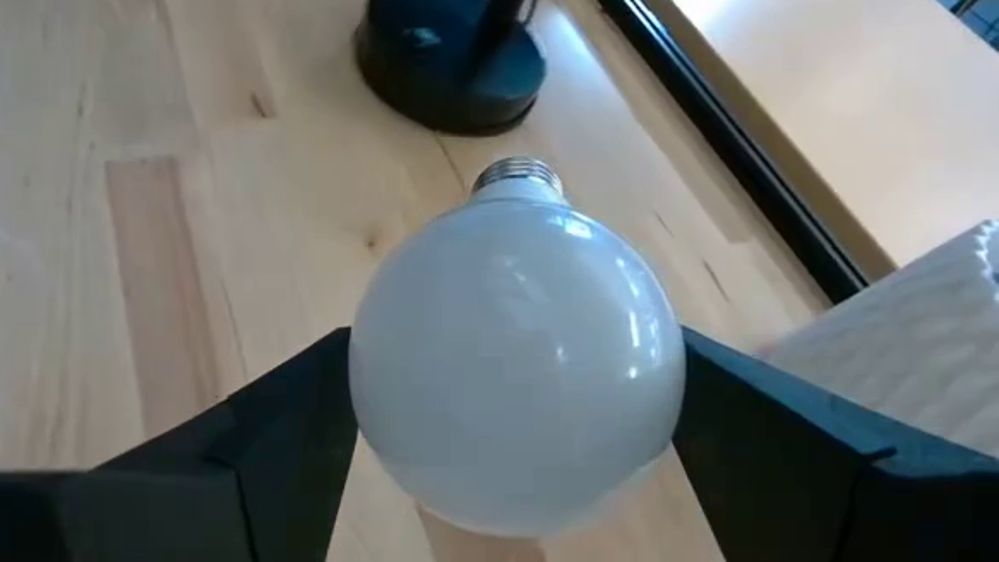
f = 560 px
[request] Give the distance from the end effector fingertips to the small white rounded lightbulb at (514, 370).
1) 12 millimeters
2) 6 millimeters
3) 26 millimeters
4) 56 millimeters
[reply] 3)
